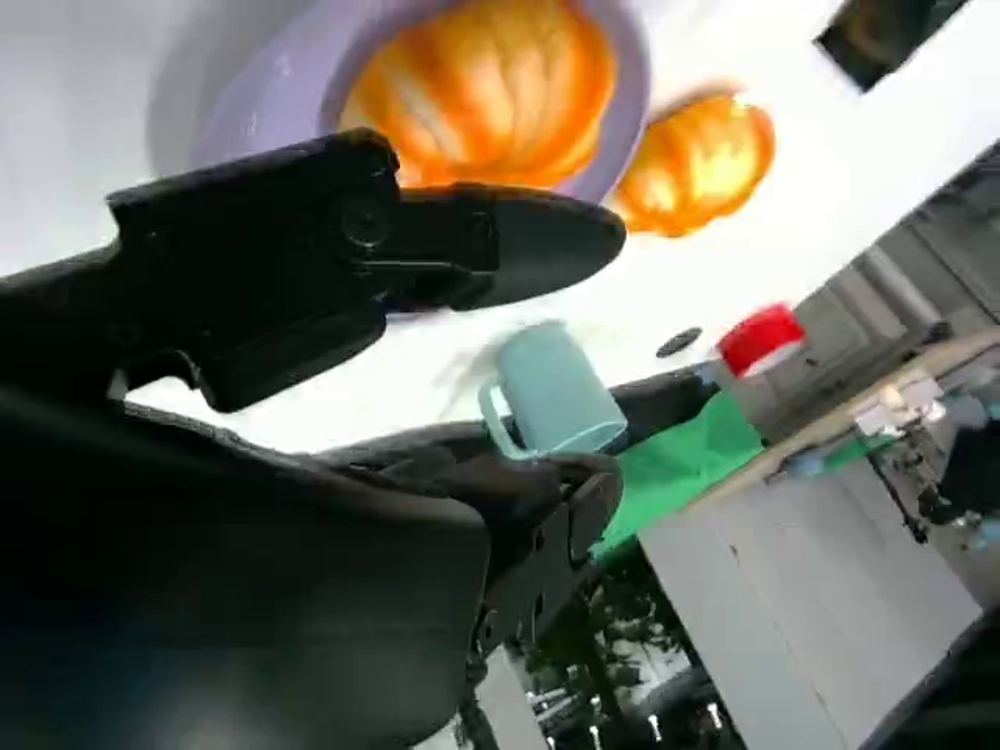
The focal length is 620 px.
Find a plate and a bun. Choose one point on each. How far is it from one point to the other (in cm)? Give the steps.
Plate: pixel (266, 94), depth ≈ 19.9 cm
Bun: pixel (486, 77), depth ≈ 20.2 cm
Offset in the image plane ≈ 7.2 cm
Depth offset = 20.2 − 19.9 = 0.3 cm
Total distance = √(offset in the image plane² + depth offset²) = √(7.2² + 0.3²) = 7.2 cm
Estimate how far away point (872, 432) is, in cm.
160.1
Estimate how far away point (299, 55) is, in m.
0.19
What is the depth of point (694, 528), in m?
2.37
